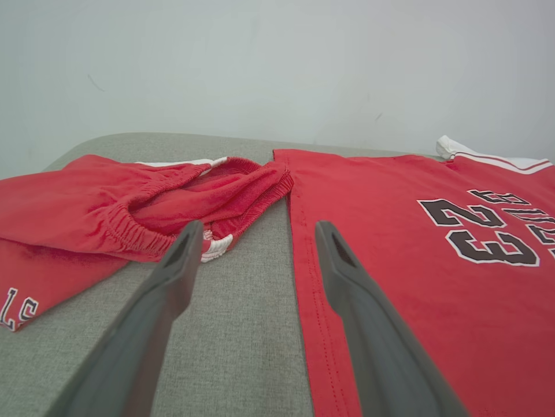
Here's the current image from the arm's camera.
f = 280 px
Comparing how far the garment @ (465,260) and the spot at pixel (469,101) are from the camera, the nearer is the garment @ (465,260).
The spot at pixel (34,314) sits 6 inches from the camera.
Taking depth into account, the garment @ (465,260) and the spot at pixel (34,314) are 12 inches apart.
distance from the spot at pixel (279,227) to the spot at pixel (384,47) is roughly 17 inches
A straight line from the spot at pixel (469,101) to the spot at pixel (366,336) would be 26 inches long.
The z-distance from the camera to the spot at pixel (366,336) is 3 inches.
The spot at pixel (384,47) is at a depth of 20 inches.
